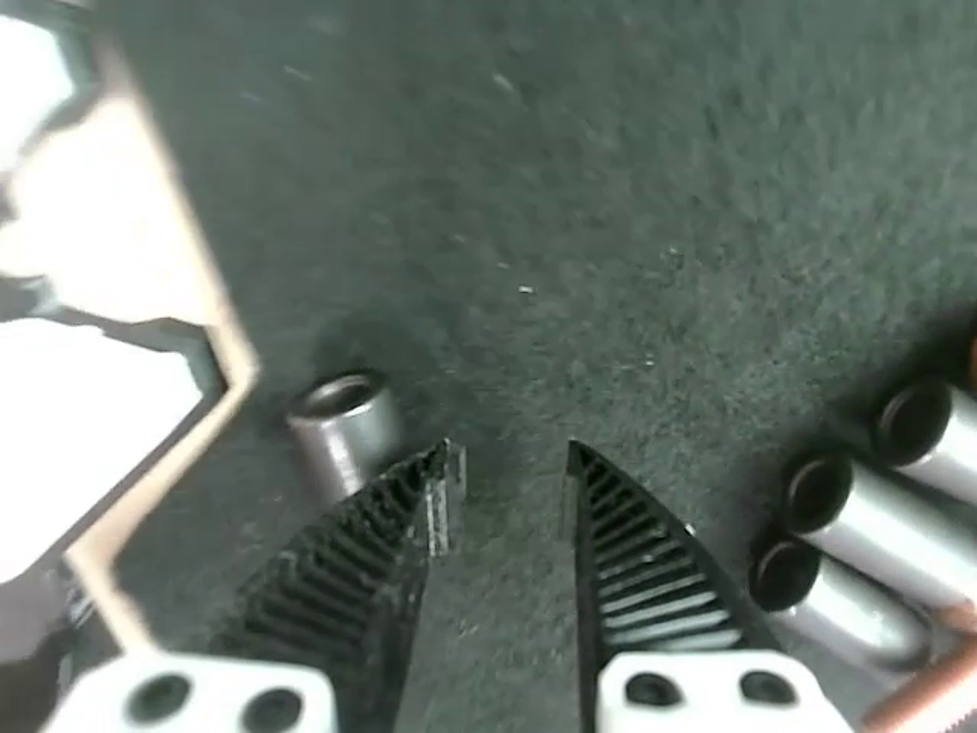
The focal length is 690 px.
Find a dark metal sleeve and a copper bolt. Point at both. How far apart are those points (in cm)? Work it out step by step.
Dark metal sleeve: pixel (347, 426), depth ≈ 13.8 cm
Copper bolt: pixel (938, 698), depth ≈ 12.6 cm
Offset in the image plane ≈ 12.0 cm
Depth offset = 13.8 - 12.6 = 1.2 cm
Distance = √(offset in the image plane² + depth offset²) = √(12.0² + 1.2²) = 12.1 cm
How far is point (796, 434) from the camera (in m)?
0.14
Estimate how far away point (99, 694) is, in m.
0.07
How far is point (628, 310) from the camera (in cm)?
13.4
